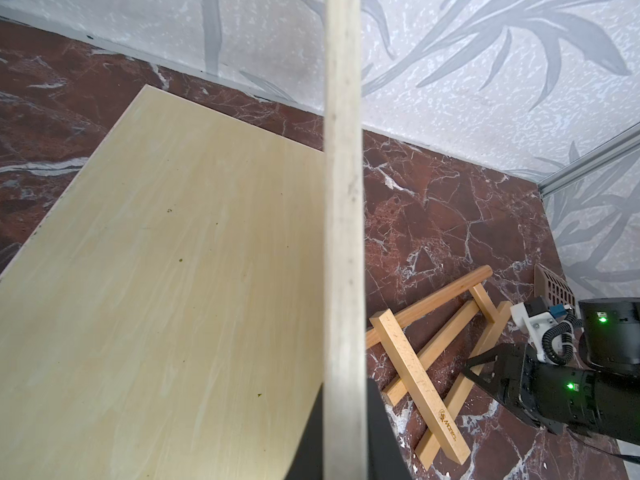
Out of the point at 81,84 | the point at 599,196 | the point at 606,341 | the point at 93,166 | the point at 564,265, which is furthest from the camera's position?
the point at 564,265

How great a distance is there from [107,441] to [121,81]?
0.405 metres

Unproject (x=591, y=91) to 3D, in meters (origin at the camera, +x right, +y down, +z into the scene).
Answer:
(0.500, -0.256, 0.454)

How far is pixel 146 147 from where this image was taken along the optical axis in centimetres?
37.3

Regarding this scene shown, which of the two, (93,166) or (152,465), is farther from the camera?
(93,166)

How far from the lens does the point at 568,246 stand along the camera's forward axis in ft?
2.036

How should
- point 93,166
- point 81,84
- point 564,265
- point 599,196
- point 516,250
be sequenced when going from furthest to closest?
point 564,265 → point 599,196 → point 516,250 → point 81,84 → point 93,166

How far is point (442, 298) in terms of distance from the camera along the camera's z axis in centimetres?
40.9

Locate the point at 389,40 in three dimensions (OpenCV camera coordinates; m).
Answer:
(0.108, -0.287, 0.409)

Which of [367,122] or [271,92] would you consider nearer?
[271,92]

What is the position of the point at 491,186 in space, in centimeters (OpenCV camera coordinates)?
(38.8, -11.4, 58.2)

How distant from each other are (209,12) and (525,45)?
47.6 cm

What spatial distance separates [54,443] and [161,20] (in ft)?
1.562

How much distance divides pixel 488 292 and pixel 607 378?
0.760 ft

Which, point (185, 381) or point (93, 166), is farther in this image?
point (93, 166)

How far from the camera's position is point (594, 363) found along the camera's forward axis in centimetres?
24.9

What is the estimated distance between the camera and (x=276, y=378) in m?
0.310

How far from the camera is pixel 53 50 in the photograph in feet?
1.278

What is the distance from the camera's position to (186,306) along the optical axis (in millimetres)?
314

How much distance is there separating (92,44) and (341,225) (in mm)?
531

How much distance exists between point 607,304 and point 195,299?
42.2cm

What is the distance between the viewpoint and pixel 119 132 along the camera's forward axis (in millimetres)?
372

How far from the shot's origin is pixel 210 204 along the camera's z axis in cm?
36.7
